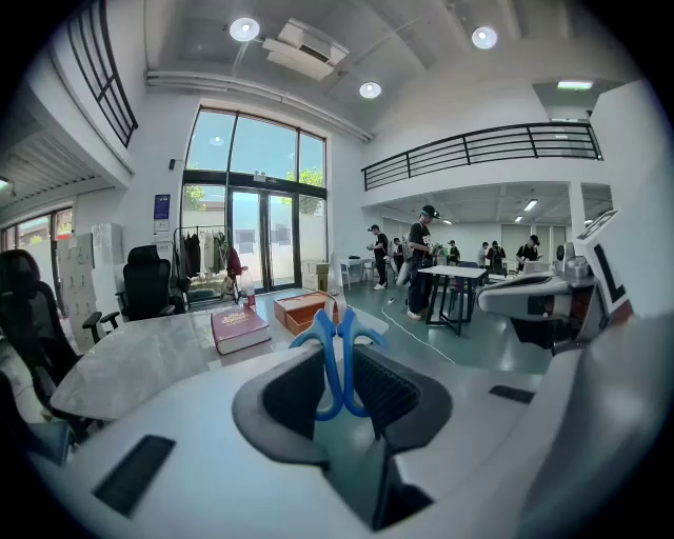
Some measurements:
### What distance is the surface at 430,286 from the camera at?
7.2ft

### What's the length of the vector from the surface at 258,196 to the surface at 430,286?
12.7ft

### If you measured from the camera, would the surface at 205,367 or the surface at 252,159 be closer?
The surface at 205,367

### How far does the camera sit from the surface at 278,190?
11.3ft

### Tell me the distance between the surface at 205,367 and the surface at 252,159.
13.7ft

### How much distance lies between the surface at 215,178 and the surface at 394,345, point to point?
13.8ft

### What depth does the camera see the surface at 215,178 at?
8.3ft

